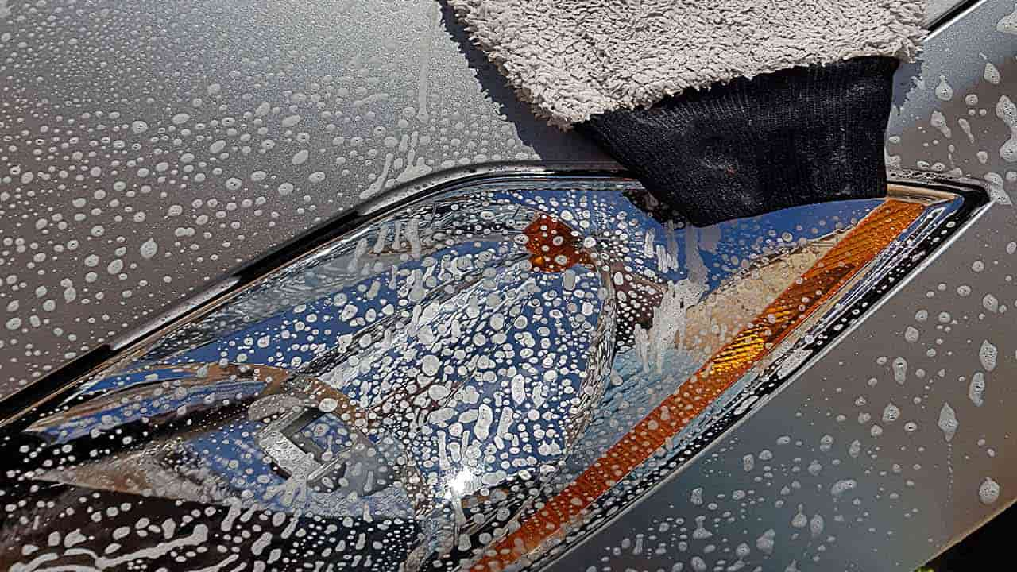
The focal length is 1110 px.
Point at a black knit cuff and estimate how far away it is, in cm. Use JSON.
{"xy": [759, 140], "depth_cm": 42.4}
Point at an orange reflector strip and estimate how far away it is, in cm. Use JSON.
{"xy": [711, 380], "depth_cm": 40.3}
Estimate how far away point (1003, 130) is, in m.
0.449
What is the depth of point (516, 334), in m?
0.390
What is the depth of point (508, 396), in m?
0.384
